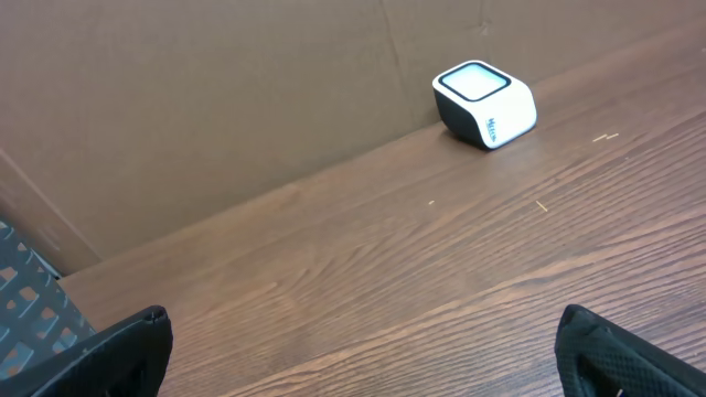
Question: what's the real distance pixel x=547, y=321 to the scanner at x=484, y=105
(Unit: centimeters)
Answer: That's roughly 42.5 centimetres.

Question: Can you estimate how far pixel x=356, y=312 is from pixel x=571, y=372? (Unit: centimeters)
Answer: My estimate is 26.6 centimetres.

Question: Compare the scanner at x=484, y=105 with pixel x=594, y=71: which one is closer to the camera?
Answer: It looks like the scanner at x=484, y=105 is nearer.

Question: Give the depth of pixel x=356, y=312 relative to the camera. (Unit: centimeters)
Answer: Roughly 32.8 centimetres from the viewpoint.

